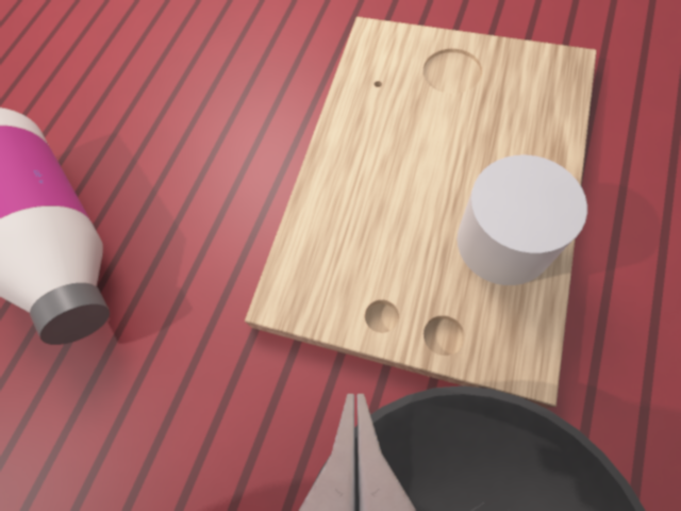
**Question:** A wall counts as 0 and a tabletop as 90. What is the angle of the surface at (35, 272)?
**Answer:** Around 61 degrees.

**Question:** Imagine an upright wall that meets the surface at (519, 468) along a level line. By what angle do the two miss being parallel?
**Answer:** Around 51 degrees.

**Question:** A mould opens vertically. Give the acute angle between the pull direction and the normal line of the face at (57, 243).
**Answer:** Around 49 degrees.

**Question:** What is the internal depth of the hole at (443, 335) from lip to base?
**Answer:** Around 0.6cm.

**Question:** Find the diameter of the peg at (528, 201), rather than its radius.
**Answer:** Around 4.6cm.

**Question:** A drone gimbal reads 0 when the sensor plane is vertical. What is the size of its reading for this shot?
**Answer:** Around 67 degrees.

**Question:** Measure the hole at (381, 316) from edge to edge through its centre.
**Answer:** Around 1.6cm.

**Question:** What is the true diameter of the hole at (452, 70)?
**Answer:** Around 3.4cm.

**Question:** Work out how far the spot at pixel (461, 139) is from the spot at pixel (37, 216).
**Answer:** Around 21.5cm.

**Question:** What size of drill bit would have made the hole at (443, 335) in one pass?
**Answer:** Around 1.9cm.

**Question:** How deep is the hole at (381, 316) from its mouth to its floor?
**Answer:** Around 0.8cm.

